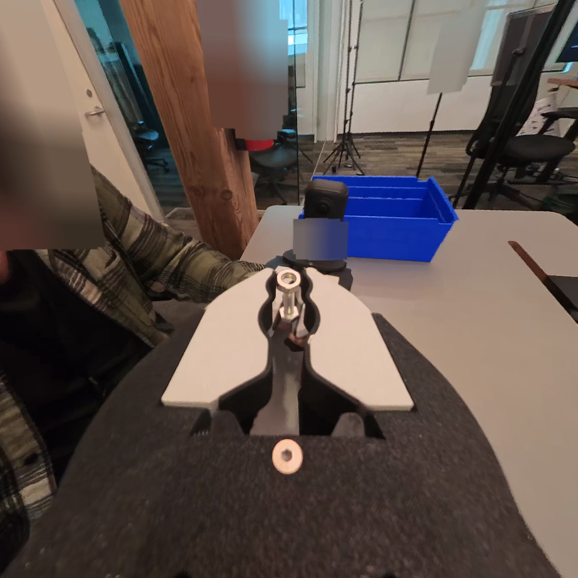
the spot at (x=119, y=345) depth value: 38.1 cm
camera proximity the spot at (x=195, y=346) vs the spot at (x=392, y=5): the spot at (x=195, y=346)
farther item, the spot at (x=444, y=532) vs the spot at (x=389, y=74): the spot at (x=389, y=74)
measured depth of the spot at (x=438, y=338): 36.8 cm
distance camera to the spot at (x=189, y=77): 57.8 cm
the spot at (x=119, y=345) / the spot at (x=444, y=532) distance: 45.2 cm
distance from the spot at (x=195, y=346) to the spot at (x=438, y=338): 39.1 cm
